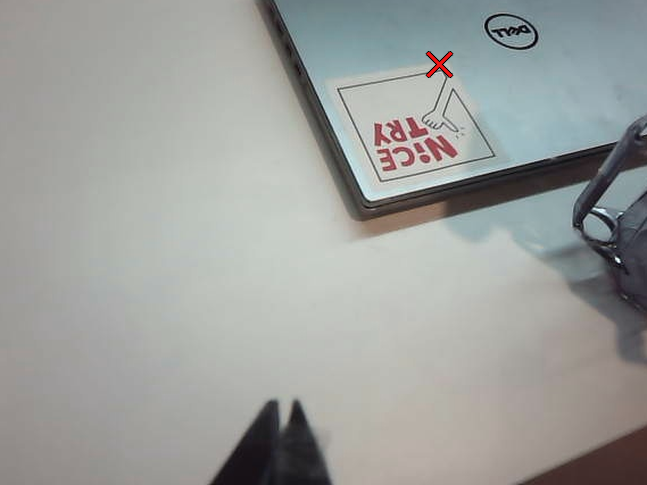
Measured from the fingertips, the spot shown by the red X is 306 mm away.
